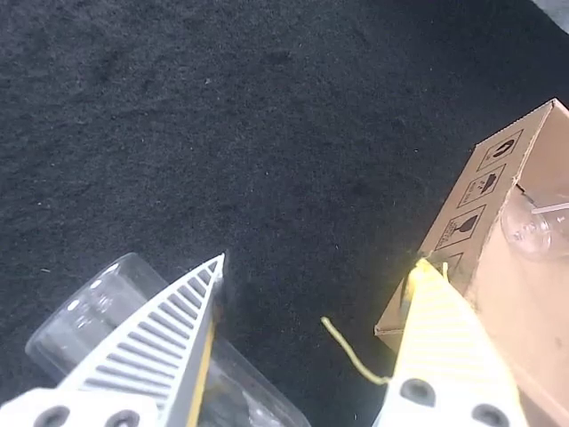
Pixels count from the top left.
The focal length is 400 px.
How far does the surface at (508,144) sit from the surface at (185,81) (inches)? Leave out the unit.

6.8

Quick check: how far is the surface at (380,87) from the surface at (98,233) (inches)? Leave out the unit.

7.0

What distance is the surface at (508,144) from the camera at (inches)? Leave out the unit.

8.5

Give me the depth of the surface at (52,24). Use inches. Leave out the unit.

7.2

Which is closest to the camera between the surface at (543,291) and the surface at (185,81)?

surface at (185,81)

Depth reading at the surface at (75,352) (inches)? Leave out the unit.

4.7

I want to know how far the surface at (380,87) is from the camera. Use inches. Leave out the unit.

9.5

